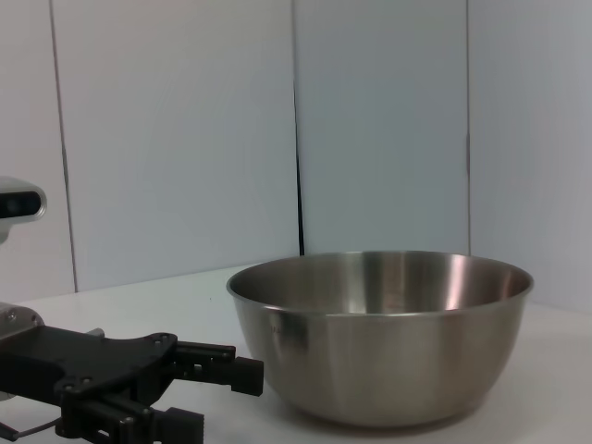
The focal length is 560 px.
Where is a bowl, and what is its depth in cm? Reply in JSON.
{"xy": [373, 338], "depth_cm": 31.2}
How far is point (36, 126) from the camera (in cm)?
78.3
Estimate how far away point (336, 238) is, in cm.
97.8
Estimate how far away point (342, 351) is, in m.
0.322
